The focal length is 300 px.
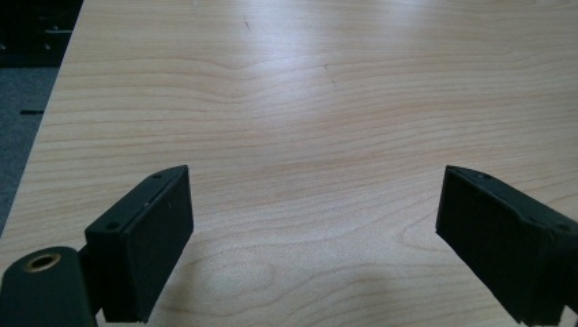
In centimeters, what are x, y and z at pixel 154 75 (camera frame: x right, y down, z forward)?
(-7.5, -4.9, 16.3)

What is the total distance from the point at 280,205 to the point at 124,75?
0.113 metres

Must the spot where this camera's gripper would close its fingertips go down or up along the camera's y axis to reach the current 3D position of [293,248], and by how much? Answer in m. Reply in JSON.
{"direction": "down", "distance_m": 0.026}

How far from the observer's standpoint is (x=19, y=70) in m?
1.059

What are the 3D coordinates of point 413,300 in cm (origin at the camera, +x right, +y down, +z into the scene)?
(4.7, 5.2, 11.1)

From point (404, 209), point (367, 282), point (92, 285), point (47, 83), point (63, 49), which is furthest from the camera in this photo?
point (63, 49)

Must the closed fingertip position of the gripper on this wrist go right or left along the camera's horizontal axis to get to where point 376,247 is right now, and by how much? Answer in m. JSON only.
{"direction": "right", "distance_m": 0.027}

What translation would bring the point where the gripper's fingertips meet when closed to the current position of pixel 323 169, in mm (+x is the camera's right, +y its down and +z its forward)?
(7, -5, 28)

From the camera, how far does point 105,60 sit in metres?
0.165

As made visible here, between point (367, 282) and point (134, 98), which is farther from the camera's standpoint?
point (134, 98)

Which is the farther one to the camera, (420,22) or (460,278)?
(420,22)

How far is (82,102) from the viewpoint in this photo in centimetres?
14.5

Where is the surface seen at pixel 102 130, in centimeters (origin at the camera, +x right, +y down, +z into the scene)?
(-8.7, -1.6, 13.8)

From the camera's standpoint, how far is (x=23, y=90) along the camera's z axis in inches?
39.73

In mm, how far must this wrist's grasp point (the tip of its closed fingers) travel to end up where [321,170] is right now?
28

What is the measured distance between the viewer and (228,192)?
128 millimetres

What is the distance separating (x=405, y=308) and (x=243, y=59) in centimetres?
15.6

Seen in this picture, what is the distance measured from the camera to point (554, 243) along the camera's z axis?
60mm

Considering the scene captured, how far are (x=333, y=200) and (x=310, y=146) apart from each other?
0.031 metres

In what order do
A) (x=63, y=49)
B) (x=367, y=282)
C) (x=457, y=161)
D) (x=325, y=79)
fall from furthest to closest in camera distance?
(x=63, y=49), (x=325, y=79), (x=457, y=161), (x=367, y=282)

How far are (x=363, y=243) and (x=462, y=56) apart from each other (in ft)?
0.590

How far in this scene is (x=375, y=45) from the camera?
0.696 ft

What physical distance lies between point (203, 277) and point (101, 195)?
0.055m

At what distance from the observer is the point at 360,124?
16.2cm

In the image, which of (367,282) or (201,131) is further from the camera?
(201,131)

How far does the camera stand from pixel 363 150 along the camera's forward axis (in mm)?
152

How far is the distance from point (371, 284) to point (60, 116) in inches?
6.21
